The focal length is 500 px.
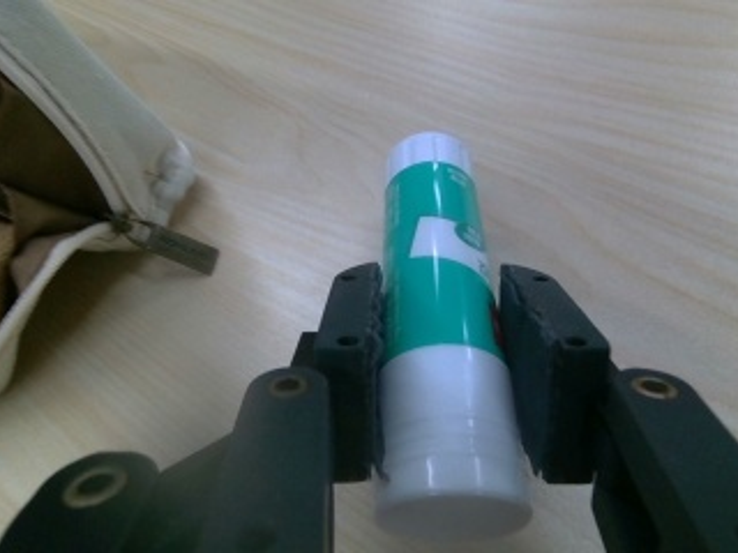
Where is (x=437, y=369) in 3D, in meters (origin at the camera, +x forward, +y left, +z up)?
(0.084, -0.012, -0.016)

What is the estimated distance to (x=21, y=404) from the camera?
15.7 cm

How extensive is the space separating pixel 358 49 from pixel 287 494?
201 millimetres

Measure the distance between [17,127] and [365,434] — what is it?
0.377 feet

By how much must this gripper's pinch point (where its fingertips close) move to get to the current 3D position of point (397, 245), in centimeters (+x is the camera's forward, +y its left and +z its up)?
(0.4, 0.8, 1.6)

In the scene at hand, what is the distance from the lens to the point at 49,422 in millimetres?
152

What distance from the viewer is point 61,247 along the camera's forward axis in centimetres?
13.9

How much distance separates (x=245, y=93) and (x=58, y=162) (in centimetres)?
9.4

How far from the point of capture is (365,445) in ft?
0.255

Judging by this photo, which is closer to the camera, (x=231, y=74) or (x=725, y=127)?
(x=725, y=127)

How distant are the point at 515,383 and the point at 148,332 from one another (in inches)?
4.78

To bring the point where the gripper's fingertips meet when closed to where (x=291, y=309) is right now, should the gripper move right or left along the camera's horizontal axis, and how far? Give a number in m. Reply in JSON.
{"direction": "left", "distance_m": 0.039}

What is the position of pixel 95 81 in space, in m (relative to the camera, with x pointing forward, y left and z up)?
(0.137, 0.073, 0.052)

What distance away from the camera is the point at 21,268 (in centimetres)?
13.5

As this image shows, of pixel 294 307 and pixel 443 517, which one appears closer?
pixel 443 517

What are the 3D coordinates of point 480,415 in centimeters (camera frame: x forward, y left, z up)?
(8.0, -1.8, -2.2)

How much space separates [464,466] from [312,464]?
0.093 feet

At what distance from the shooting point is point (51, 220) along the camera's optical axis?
0.142 m

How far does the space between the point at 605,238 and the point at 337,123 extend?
107 mm

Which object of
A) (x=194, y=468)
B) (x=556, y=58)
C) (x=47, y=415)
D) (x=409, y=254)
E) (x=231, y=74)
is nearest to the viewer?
(x=194, y=468)

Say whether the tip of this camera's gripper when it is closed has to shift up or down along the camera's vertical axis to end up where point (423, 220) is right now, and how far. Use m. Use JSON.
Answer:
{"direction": "up", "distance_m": 0.022}

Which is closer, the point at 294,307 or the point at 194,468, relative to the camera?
the point at 194,468

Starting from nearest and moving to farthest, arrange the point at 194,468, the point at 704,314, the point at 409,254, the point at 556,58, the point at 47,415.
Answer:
the point at 194,468, the point at 409,254, the point at 704,314, the point at 47,415, the point at 556,58

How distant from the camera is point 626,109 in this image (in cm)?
17.3

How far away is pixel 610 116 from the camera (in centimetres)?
17.3

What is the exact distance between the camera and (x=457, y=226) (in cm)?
11.6

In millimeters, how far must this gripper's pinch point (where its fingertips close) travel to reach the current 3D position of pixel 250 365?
66
